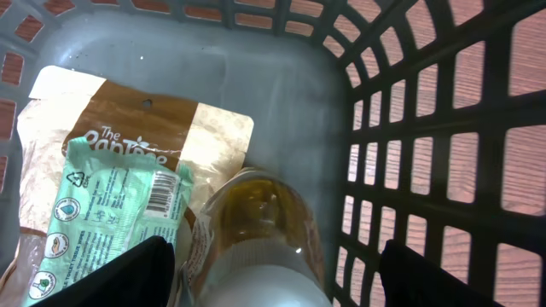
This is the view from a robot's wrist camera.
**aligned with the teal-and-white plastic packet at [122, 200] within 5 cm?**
no

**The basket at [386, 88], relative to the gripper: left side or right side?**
right

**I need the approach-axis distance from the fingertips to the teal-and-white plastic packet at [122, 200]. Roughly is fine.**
roughly 6 cm

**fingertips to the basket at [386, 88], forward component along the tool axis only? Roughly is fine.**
roughly 9 cm

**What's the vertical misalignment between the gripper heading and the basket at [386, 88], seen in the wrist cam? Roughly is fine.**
up by 4 cm

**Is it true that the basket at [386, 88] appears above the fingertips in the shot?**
yes

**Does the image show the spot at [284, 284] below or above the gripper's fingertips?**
below

